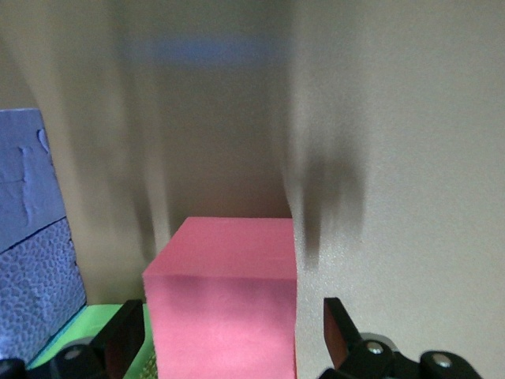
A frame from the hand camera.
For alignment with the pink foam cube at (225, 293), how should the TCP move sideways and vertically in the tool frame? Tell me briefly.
Translate 0.001 m left and 0.026 m up.
